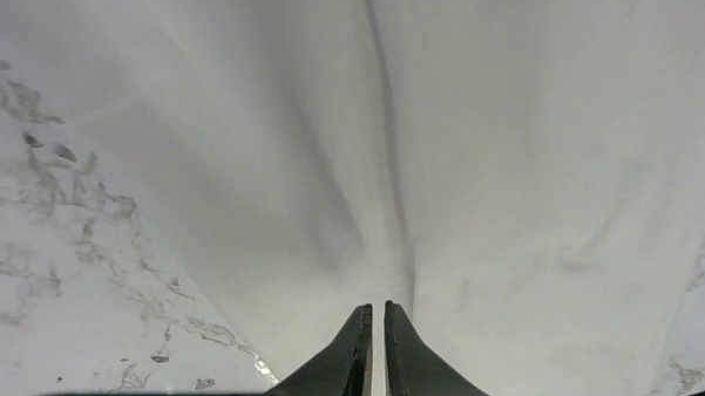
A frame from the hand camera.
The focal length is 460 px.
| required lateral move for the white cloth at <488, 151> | Right. |
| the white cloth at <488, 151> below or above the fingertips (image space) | Above. |
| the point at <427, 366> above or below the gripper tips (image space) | Below. |
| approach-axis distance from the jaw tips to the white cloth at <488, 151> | 39 millimeters. |
